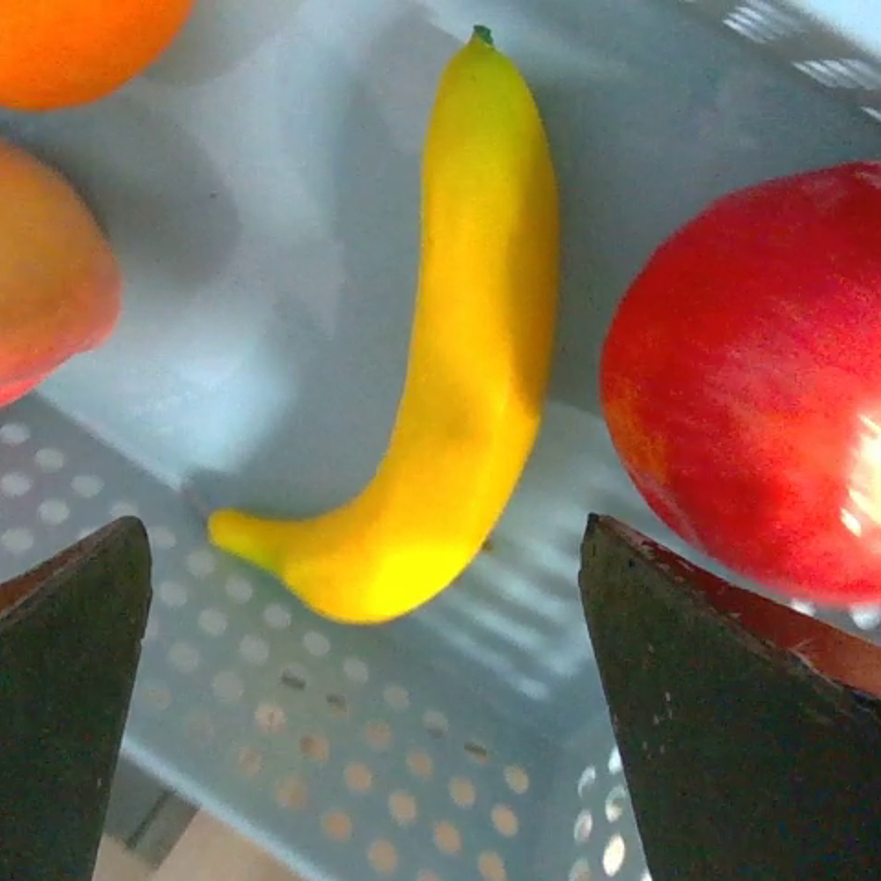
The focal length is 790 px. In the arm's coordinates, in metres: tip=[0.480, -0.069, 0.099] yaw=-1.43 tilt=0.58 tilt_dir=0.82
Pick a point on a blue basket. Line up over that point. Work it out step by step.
Blue basket: pixel (283, 278)
Spot straight below the gripper: (440, 439)
Offset right in the image: about -0.057 m
Offset up in the image: about 0.026 m
Image right, in the arm's axes = (cos(yaw), sin(yaw)) = (cos(-1.43), sin(-1.43)) = (0.140, -0.990)
Image up, in the arm's axes = (-sin(yaw), cos(yaw)) = (0.990, 0.140)
Move = offset right * image right + offset up * image up = -0.057 * (0.140, -0.990) + 0.026 * (0.990, 0.140) = (0.018, 0.060) m
Target = tip + move = (0.480, -0.069) + (0.018, 0.060) = (0.498, -0.009) m
Length of the move = sqrt(0.018^2 + 0.060^2) = 0.063 m
Lined up before moving (within 0.02 m)? 0.063 >= 0.02, so no
